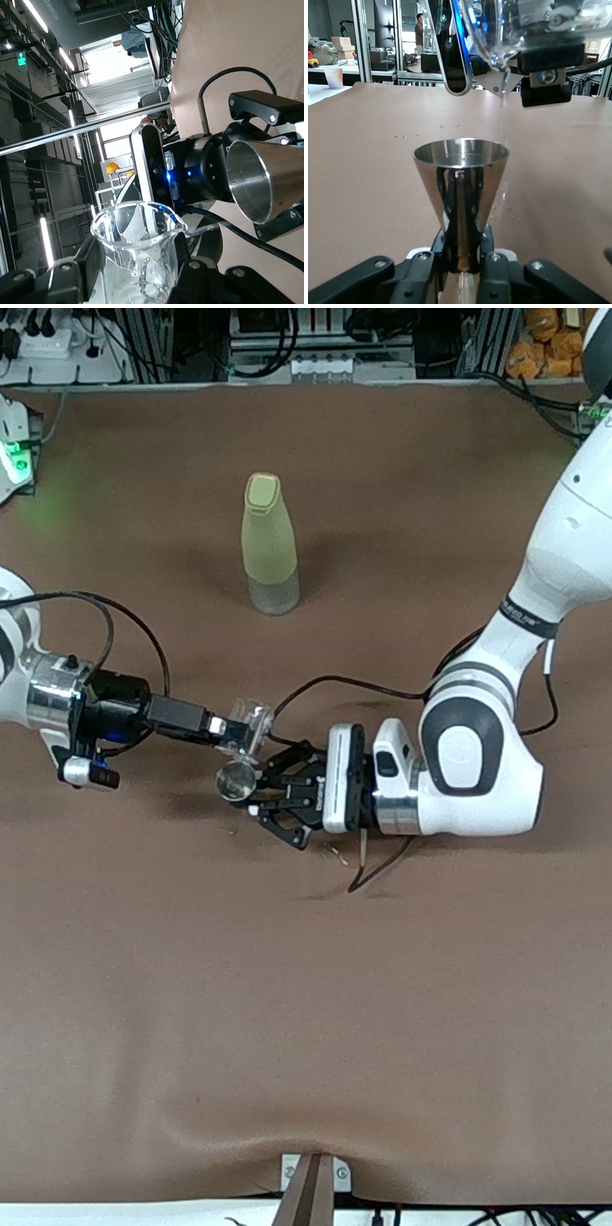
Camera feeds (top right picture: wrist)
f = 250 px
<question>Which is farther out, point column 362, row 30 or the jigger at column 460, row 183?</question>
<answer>point column 362, row 30</answer>
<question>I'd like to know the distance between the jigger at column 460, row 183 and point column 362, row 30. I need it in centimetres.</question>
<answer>roughly 120.1 cm</answer>
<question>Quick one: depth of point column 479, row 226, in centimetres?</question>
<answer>roughly 12.3 cm</answer>
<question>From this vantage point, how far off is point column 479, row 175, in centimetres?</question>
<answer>roughly 10.7 cm</answer>
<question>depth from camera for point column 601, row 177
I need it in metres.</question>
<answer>roughly 0.418 m</answer>
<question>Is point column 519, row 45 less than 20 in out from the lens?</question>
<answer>yes</answer>
